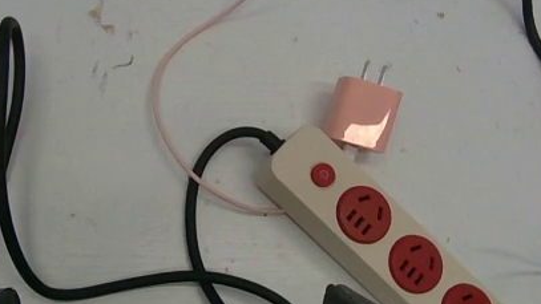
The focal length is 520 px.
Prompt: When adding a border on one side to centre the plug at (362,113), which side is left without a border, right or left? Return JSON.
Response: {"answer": "left"}

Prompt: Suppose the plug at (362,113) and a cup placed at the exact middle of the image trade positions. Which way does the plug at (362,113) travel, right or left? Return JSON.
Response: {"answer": "left"}

